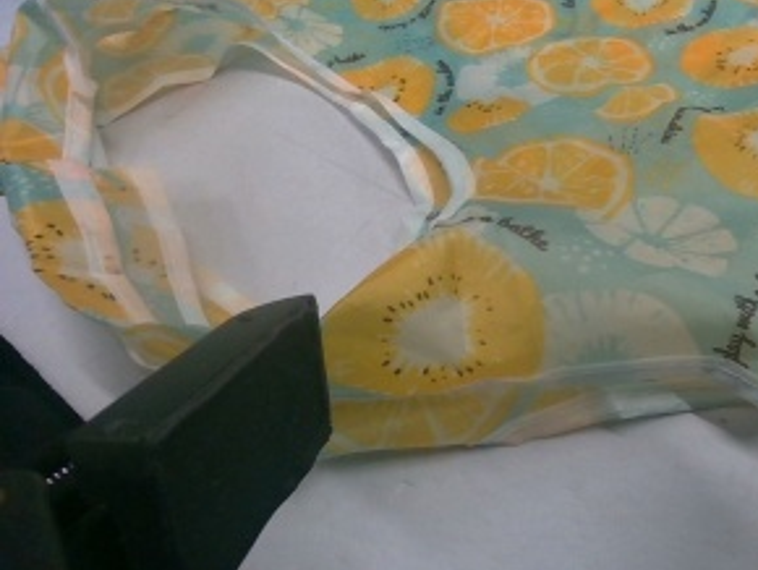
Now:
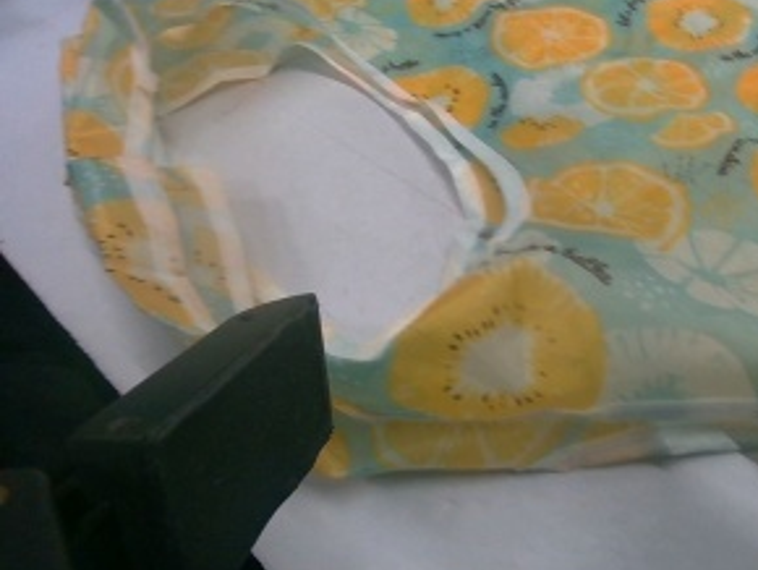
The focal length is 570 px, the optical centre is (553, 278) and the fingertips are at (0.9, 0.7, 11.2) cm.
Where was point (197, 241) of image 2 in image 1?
[135, 240]
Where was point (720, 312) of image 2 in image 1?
[658, 270]
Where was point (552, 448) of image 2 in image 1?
[503, 420]
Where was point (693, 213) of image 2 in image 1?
[637, 181]
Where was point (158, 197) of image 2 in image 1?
[91, 198]
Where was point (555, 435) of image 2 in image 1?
[504, 407]
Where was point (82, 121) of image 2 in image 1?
[16, 130]
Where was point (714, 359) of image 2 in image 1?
[654, 317]
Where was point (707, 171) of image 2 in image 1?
[650, 140]
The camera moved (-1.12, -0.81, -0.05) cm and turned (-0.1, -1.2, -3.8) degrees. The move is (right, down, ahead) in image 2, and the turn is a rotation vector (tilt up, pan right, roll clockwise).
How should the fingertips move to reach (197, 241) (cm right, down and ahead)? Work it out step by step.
Match in image 1: (135, 240)
Lens distortion: small
With the camera's turn undone = (135, 240) rotated by (0.1, 1.2, 3.8) degrees = (156, 213)
Shift in x = 156 - 197 = -41 px
Pixels from centre = 156 - 553 = -397 px
Depth = (focal length × move right - pixels from centre × move ahead) / shift = (570 × (-1.12) - (-397) × (-0.05)) / (-41) = (-638.4 - 19.85) / (-41) = -658.25 / (-41) = 16.1 cm
Right of the camera = (x - centre x) × depth / focal length = (197 - 553) × 16.1 / 570 = -10.1 cm
Down from the camera = (y - centre y) × depth / focal length = (241 - 278) × 16.1 / 570 = -1.0 cm
From the fingertips = (right, down, depth) - fingertips = (-10.1, -1.0, 16.1) - (0.9, 0.7, 11.2) = (-11.0, -1.7, 4.9) cm
Would the fingertips close on that exact spot? no
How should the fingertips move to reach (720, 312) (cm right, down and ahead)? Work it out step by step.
Match in image 1: (658, 270)
Lens distortion: small
With the camera's turn undone = (658, 270) rotated by (0.1, 1.2, 3.8) degrees = (671, 276)
Shift in x = 671 - 720 = -49 px
Pixels from centre = 671 - 553 = 118 px
Depth = (focal length × move right - pixels from centre × move ahead) / shift = (570 × (-1.12) - 118 × (-0.05)) / (-49) = (-638.4 - (-5.9)) / (-49) = -632.5 / (-49) = 12.9 cm
Right of the camera = (x - centre x) × depth / focal length = (720 - 553) × 12.9 / 570 = 3.8 cm
Down from the camera = (y - centre y) × depth / focal length = (312 - 278) × 12.9 / 570 = 0.8 cm
From the fingertips = (right, down, depth) - fingertips = (3.8, 0.8, 12.9) - (0.9, 0.7, 11.2) = (2.9, 0.1, 1.7) cm
Would the fingertips close on that exact spot? no
